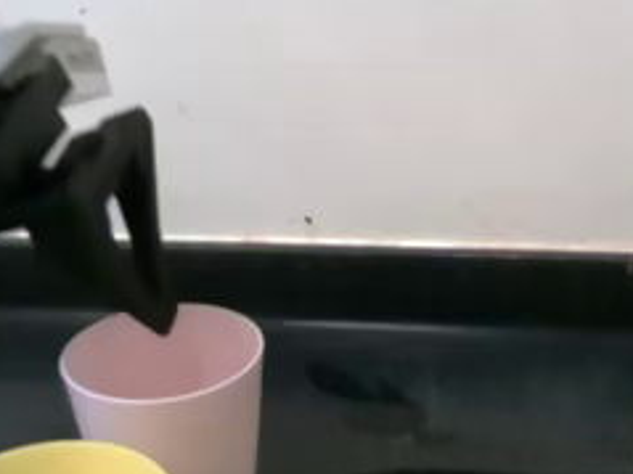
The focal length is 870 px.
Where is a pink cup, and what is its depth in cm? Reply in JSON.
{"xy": [157, 372], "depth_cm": 36.1}
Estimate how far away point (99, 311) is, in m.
0.54
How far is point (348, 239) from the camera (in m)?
0.51
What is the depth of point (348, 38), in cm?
45.7
